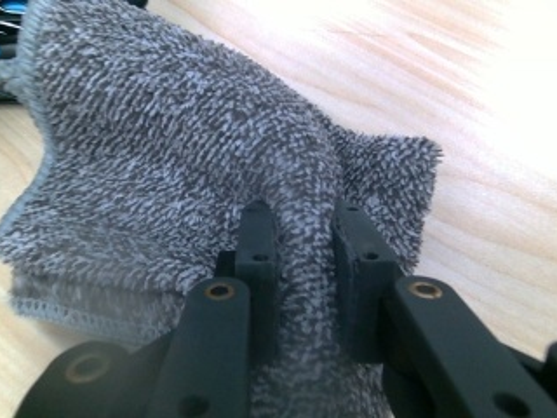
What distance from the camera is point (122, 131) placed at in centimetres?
9.0

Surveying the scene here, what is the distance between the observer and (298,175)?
8.7 centimetres

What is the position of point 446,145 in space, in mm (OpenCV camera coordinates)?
(69, -26, 158)

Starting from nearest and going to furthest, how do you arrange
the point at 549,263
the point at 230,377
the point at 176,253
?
the point at 230,377 → the point at 176,253 → the point at 549,263

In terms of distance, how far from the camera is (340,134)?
0.334 ft

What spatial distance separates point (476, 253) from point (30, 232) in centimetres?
14.1

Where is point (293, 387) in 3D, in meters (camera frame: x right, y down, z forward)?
(0.003, 0.034, 0.072)

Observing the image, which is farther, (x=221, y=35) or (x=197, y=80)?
(x=221, y=35)

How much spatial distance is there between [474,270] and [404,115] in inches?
2.70

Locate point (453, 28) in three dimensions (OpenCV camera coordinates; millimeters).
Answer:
(84, -87, 183)

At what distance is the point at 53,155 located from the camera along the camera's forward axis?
0.091 metres

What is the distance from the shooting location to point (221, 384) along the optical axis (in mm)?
49

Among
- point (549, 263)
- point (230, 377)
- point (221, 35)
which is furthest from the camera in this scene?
point (221, 35)

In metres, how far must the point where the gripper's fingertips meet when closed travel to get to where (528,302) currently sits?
0.089

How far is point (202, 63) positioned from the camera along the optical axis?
0.095 meters

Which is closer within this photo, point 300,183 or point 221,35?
point 300,183

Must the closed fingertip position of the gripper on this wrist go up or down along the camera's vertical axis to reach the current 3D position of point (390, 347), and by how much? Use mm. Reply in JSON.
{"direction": "down", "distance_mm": 19}

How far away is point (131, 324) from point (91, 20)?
0.237 feet

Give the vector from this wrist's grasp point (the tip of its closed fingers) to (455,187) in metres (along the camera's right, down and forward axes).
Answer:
(0.064, -0.015, 0.038)

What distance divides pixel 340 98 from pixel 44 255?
0.418 feet

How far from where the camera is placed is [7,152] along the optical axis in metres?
0.148

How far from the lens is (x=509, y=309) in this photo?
0.133 metres

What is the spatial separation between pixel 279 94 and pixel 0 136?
0.126 metres

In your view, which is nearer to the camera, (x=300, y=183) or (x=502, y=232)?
(x=300, y=183)

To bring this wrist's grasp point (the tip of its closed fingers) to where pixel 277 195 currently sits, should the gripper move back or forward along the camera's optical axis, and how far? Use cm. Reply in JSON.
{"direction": "back", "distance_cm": 2.6}

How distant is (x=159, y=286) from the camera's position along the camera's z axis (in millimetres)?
83

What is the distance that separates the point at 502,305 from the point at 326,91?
0.351 ft
